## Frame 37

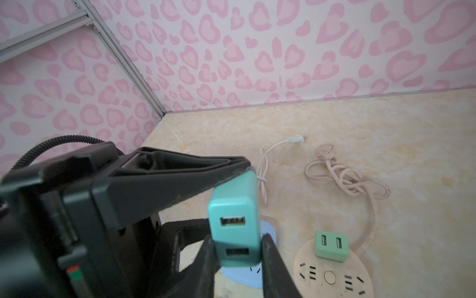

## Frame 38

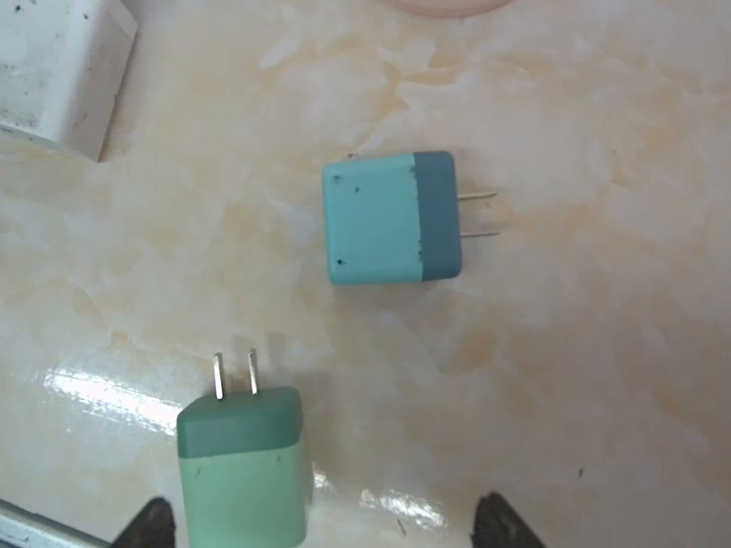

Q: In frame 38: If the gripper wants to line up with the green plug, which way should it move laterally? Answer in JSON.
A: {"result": "left"}
